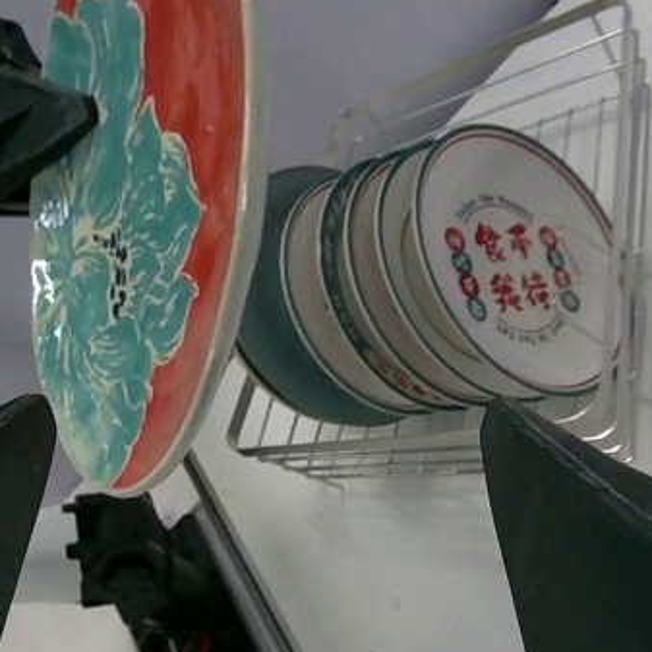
Prompt: In this picture, the top floral plate at (146, 219) is left of the gripper or right?
Response: left

Prompt: tcp to the top floral plate at (146, 219) along the approach axis, how far
(in cm) No need to be exact. Leave out the unit.
Response: 12

